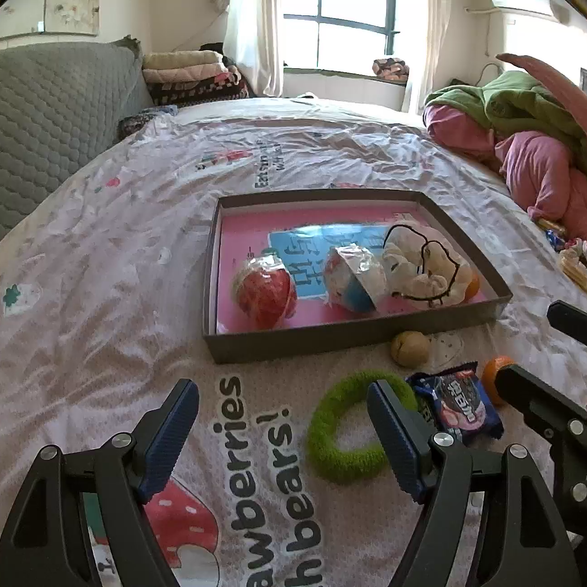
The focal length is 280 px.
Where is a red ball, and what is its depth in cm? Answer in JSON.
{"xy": [266, 294], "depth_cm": 20.3}
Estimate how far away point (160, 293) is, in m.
0.26
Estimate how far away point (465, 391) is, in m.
0.16
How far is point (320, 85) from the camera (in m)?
2.04
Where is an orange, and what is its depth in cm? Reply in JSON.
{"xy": [494, 365], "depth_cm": 17.7}
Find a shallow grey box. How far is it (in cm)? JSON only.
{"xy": [258, 345], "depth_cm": 20.7}
